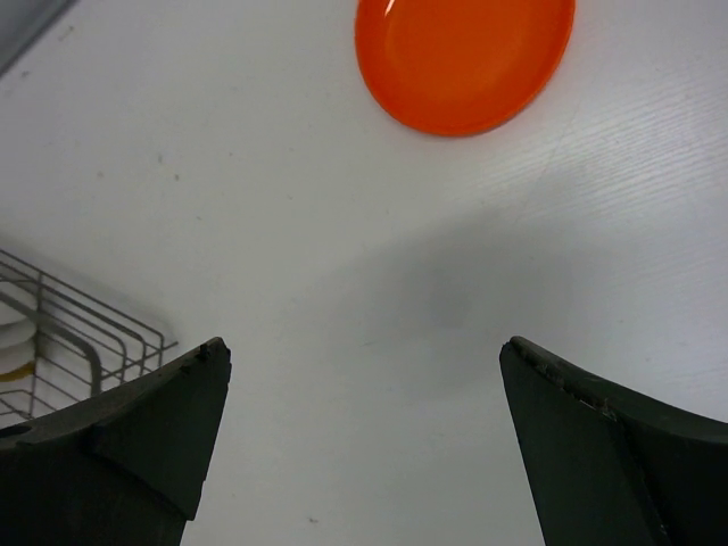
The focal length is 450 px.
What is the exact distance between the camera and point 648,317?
0.999 feet

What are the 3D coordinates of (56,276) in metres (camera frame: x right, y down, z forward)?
(-0.373, 0.001, 0.528)

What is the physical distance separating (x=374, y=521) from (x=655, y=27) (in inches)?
17.59

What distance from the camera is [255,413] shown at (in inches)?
17.71

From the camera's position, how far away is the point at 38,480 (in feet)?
0.205

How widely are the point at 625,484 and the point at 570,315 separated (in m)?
0.266

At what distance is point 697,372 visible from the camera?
0.981 ft

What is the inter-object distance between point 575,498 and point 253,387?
1.278 ft

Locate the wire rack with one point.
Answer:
(68,330)

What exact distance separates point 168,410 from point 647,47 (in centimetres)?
33.4

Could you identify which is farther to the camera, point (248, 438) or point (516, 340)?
point (248, 438)

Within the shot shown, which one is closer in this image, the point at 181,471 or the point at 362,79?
the point at 181,471

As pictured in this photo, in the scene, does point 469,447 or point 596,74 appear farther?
point 469,447

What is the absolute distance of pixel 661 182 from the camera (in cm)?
28.9

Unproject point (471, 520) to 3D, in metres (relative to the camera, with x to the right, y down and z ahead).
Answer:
(0.087, 0.209, 0.380)

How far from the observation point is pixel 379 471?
407 mm

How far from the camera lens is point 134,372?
0.505 m

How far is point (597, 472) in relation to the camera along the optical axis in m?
0.086
